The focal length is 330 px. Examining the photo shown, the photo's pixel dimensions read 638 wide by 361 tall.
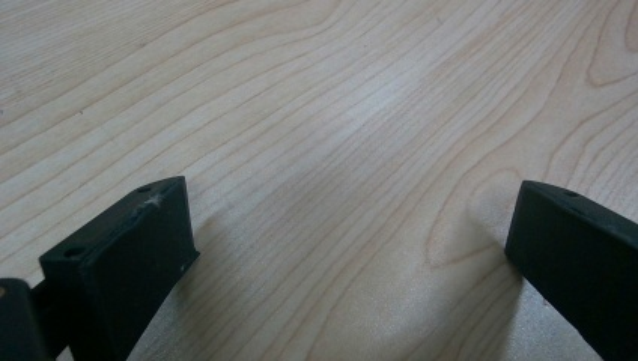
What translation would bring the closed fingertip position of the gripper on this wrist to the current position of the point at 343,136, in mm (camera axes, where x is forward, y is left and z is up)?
(1, 1, 23)

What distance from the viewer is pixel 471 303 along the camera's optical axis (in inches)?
3.61

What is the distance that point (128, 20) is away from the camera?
0.453ft

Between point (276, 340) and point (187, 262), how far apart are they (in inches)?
1.29

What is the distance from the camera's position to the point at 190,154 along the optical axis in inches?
4.39

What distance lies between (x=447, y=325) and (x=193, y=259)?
0.244 ft

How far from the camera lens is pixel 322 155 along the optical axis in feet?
0.36

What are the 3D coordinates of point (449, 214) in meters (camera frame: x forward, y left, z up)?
(0.103, -0.041, -0.011)

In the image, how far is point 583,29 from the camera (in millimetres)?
137

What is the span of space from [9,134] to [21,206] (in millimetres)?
31

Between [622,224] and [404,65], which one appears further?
[404,65]

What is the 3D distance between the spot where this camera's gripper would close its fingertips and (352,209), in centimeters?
1.1

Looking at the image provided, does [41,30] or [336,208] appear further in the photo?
[41,30]

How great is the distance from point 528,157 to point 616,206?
0.096 feet

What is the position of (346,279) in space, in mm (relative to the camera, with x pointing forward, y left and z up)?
(95, -8, -28)

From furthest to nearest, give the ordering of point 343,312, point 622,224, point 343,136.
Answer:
1. point 343,136
2. point 343,312
3. point 622,224

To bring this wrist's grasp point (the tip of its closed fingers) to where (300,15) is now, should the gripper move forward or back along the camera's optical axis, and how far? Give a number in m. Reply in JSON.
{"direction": "forward", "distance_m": 0.026}

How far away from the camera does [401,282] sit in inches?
3.71

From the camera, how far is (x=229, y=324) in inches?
3.52

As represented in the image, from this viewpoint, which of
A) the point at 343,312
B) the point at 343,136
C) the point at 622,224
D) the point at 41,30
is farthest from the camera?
the point at 41,30

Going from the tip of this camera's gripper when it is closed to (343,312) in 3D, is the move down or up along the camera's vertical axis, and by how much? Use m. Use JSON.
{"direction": "down", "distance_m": 0.029}

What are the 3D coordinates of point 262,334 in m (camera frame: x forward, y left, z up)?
(0.088, 0.015, -0.042)

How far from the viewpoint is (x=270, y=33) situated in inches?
5.31

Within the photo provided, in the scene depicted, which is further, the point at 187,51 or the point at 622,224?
the point at 187,51

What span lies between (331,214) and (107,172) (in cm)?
7.6

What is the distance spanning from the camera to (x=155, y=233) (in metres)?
0.07

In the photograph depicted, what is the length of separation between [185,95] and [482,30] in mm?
123
